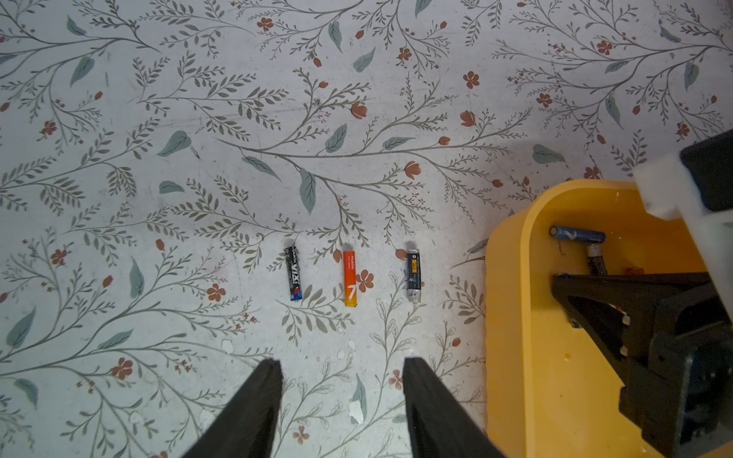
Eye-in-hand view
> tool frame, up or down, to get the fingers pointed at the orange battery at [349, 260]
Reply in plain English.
The gripper should go down.
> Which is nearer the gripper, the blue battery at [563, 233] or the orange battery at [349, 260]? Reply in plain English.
That's the orange battery.
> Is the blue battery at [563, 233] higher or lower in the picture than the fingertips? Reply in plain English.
The blue battery at [563, 233] is higher in the picture.
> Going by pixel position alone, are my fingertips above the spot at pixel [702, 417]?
Yes.
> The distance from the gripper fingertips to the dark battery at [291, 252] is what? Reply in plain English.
My estimate: 5.2 inches.
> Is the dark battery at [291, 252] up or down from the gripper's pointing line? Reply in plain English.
You'd move down.
